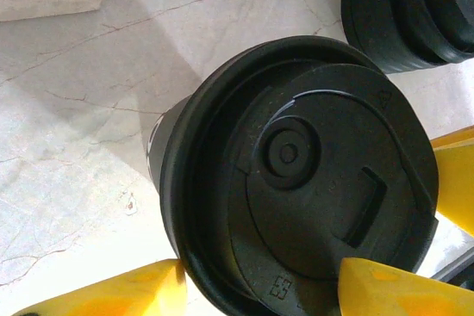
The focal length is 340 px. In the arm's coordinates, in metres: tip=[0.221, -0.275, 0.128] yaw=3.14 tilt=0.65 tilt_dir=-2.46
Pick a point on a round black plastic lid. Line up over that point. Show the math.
Round black plastic lid: at (298, 183)
Where the gripper would land: (261, 277)
Error right in the picture ≈ 0.006 m
Error up in the picture ≈ 0.026 m
Picture right, in the arm's axes = (cos(yaw), sin(yaw)) = (cos(3.14), sin(3.14)) = (-1.000, 0.002)
Picture up, in the arm's axes = (-sin(yaw), cos(yaw)) = (-0.002, -1.000)
Move = error right · picture right + error up · picture up = 0.006 · (-1.000, 0.002) + 0.026 · (-0.002, -1.000) = (-0.006, -0.026) m
New position = tip + move = (0.221, -0.275) + (-0.006, -0.026) = (0.215, -0.301) m
Distance to move = √((-0.006)² + (-0.026)²) = 0.027 m
Lined up before the move (within 0.02 m)? 0.027 ≥ 0.02, so no
